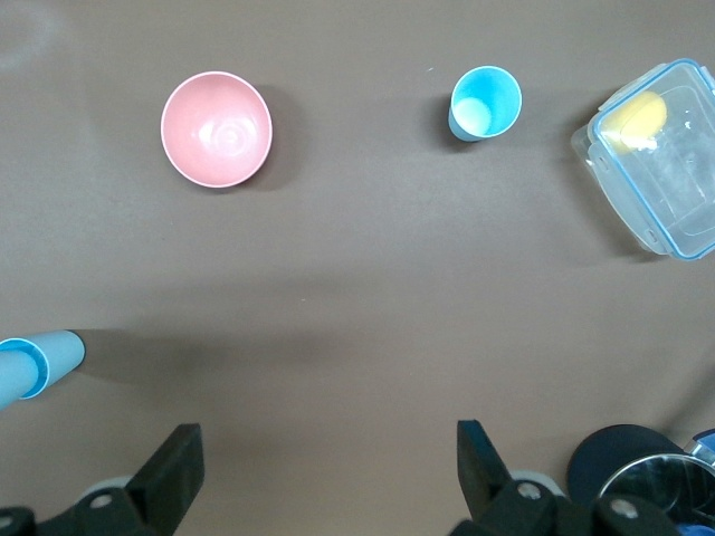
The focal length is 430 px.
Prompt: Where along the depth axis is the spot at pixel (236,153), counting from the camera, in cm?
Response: 56.2

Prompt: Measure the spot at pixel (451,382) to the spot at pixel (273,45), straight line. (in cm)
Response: 50.5

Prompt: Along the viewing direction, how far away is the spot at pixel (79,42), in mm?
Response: 562

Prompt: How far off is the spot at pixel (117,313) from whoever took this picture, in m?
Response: 0.601

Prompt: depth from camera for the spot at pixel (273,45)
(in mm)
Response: 552

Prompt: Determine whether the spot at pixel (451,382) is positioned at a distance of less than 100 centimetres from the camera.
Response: Yep.

